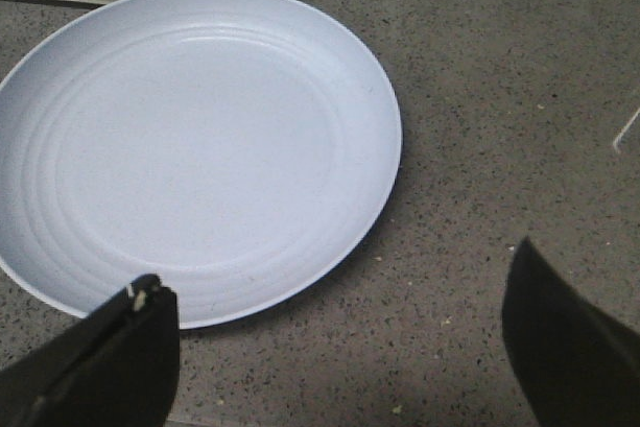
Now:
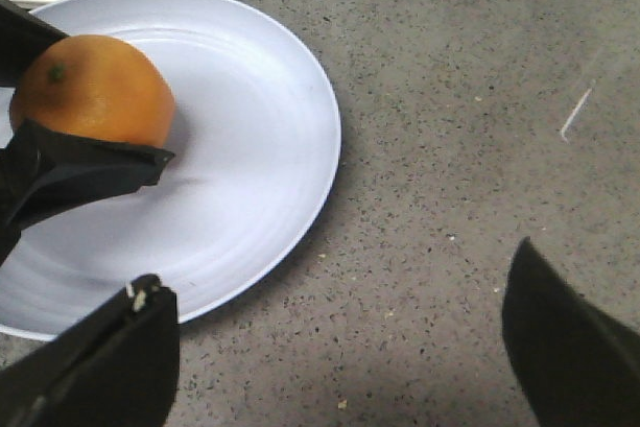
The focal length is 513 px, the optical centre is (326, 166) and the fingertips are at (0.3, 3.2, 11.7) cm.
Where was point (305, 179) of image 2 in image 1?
[363, 181]
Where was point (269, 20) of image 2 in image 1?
[330, 20]
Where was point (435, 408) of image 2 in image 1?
[492, 420]
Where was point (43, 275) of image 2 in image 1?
[109, 263]
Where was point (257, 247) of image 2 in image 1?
[315, 247]
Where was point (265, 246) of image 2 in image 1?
[323, 247]
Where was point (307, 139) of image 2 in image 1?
[366, 140]
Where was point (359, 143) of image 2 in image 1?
[417, 147]
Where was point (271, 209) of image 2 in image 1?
[329, 209]
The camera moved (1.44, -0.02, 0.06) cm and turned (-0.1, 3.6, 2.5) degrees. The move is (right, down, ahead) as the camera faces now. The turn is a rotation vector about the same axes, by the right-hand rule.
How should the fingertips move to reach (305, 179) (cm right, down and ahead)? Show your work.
In image 1: (363, 181)
Lens distortion: small
With the camera's turn undone = (363, 181) rotated by (0.1, -3.6, -2.5) degrees = (331, 179)
Disparity in x = 331 - 305 = 26 px
Pixels from centre = 331 - 326 = 5 px
Depth = (focal length * move right - pixels from centre * move ahead) / disparity = (513 * 1.44 - 5 * 0.06) / 26 = (738.72 - 0.3) / 26 = 738.42 / 26 = 28.4 cm
Right of the camera = (x - centre x) * depth / focal length = (305 - 326) * 28.4 / 513 = -1.2 cm
Down from the camera = (y - centre y) * depth / focal length = (179 - 166) * 28.4 / 513 = 0.7 cm
Offset = (right, down, depth) - fingertips = (-1.2, 0.7, 28.4) - (0.3, 3.2, 11.7) = (-1.5, -2.5, 16.7) cm
Between the fingers? no
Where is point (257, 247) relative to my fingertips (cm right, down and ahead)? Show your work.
In image 1: (315, 247)
Lens distortion: small
With the camera's turn undone = (315, 247) rotated by (0.1, -3.6, -2.5) degrees = (286, 247)
Disparity in x = 286 - 257 = 29 px
Pixels from centre = 286 - 326 = -40 px
Depth = (focal length * move right - pixels from centre * move ahead) / disparity = (513 * 1.44 - (-40) * 0.06) / 29 = (738.72 - (-2.4)) / 29 = 741.12 / 29 = 25.6 cm
Right of the camera = (x - centre x) * depth / focal length = (257 - 326) * 25.6 / 513 = -3.4 cm
Down from the camera = (y - centre y) * depth / focal length = (247 - 166) * 25.6 / 513 = 4.0 cm
Offset = (right, down, depth) - fingertips = (-3.4, 4.0, 25.6) - (0.3, 3.2, 11.7) = (-3.7, 0.8, 13.9) cm
Between the fingers? no
